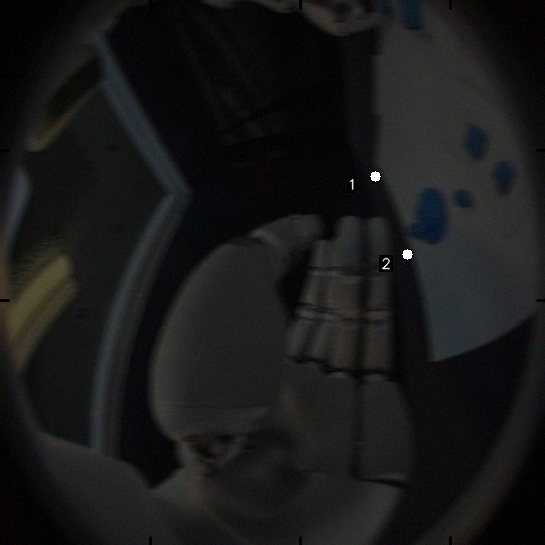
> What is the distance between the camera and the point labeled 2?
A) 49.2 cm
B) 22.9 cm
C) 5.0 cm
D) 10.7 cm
B
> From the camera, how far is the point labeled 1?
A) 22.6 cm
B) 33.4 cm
B
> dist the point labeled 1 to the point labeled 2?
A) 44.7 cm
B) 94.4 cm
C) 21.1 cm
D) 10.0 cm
C
